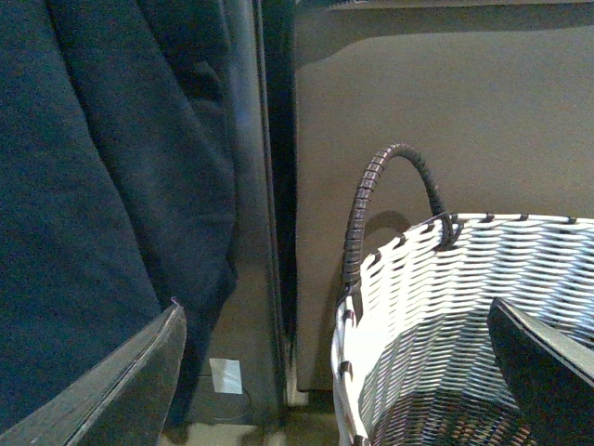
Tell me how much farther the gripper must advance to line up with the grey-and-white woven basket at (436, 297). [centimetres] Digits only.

21

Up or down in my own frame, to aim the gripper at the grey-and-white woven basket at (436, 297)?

down

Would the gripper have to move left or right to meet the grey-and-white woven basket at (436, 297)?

right

